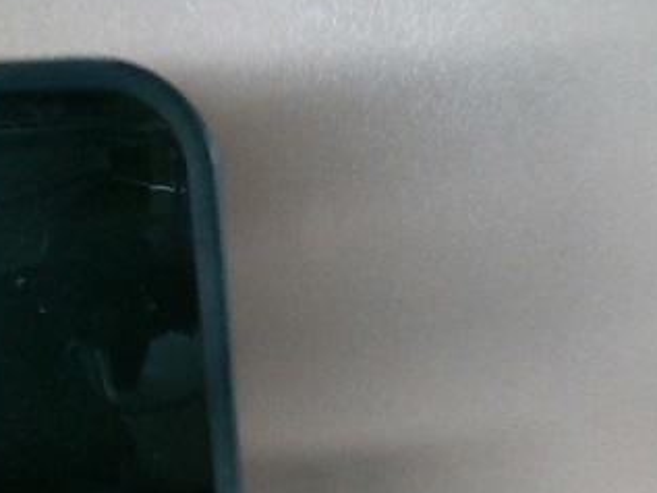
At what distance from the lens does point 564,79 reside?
201 mm

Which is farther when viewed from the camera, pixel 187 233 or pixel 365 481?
pixel 365 481

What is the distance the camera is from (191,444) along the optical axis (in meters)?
0.20

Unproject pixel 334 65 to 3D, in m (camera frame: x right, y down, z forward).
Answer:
(0.001, -0.042, 0.196)

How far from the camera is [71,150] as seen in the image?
192 mm

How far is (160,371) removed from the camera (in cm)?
20.0

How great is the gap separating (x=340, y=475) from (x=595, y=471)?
0.232 ft

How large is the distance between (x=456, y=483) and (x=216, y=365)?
3.06 inches

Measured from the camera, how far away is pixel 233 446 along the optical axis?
0.615 ft

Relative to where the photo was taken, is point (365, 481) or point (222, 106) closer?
point (222, 106)

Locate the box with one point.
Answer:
[220, 450]

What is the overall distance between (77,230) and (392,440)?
0.10m

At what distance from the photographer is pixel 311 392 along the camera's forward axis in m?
0.21

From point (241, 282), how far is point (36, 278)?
51 millimetres

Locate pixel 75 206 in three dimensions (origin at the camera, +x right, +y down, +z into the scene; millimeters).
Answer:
(-61, -10, 193)

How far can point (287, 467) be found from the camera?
21.5cm

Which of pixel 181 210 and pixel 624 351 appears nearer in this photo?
pixel 181 210

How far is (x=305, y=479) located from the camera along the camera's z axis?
21.6 cm
